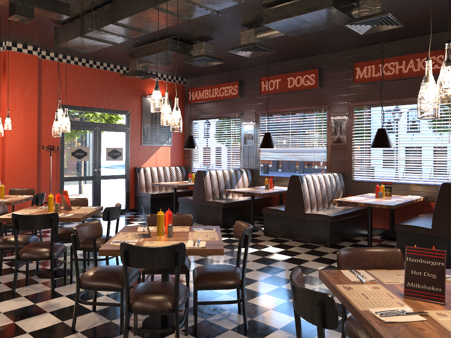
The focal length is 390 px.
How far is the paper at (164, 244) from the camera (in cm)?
314.7
